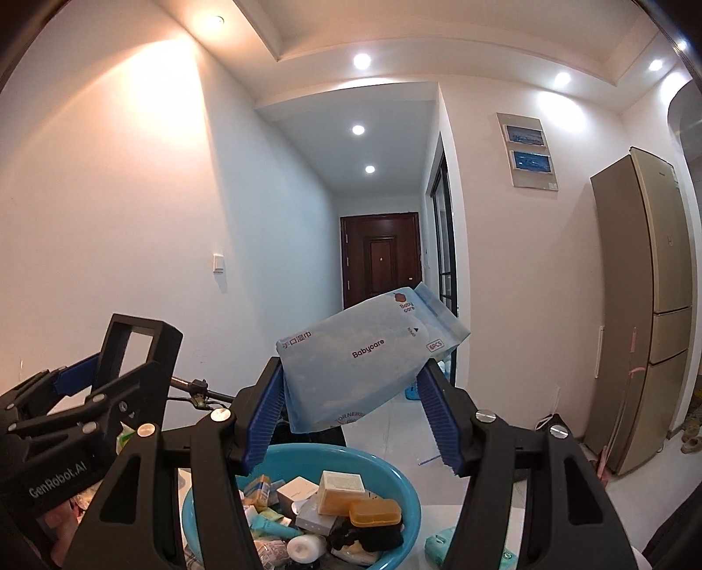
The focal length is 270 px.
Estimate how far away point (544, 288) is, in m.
1.181
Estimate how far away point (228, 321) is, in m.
1.336
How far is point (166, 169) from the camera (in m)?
0.846
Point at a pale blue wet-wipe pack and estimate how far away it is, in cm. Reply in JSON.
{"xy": [352, 361], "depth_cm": 10.8}
